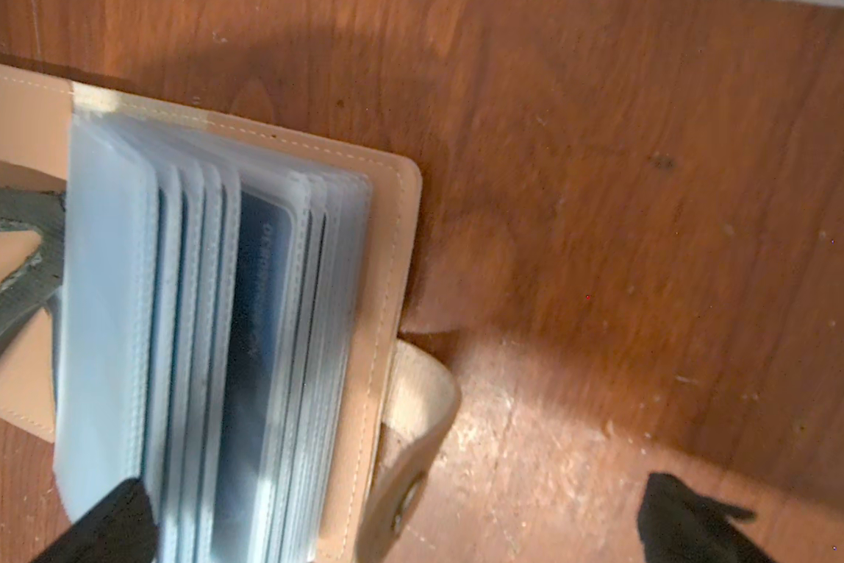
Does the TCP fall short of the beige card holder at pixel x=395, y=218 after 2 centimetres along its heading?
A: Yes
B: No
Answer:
A: Yes
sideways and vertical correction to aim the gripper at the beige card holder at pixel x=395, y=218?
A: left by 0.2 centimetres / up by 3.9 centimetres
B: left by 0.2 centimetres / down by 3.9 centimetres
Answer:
A: left by 0.2 centimetres / up by 3.9 centimetres
